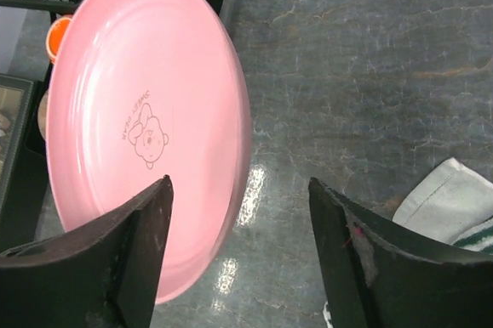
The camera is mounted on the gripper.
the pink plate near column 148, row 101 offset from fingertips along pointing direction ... 8.1 centimeters
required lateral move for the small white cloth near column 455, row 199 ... right
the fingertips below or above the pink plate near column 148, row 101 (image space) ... below
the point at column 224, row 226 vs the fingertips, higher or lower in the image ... lower
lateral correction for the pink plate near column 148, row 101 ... left
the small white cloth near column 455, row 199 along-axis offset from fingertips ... 11.4 centimeters
